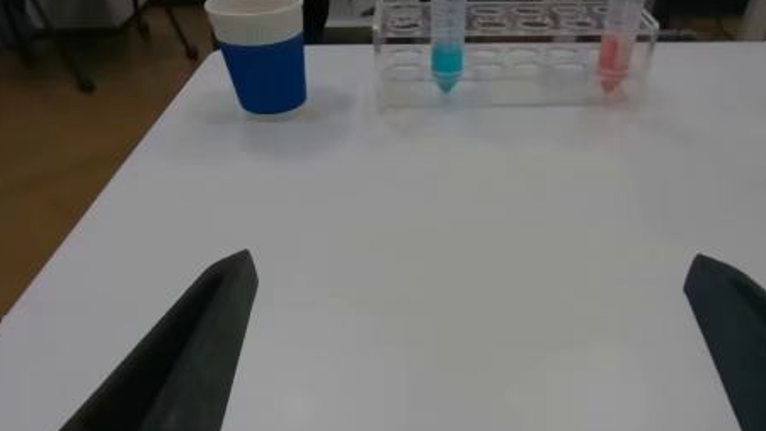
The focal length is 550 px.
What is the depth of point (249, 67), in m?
0.443
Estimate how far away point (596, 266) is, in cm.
34.3
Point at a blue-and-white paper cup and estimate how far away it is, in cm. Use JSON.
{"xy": [276, 65], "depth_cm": 44.6}
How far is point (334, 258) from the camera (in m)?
0.349
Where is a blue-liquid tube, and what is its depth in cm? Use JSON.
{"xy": [446, 12], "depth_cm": 44.4}
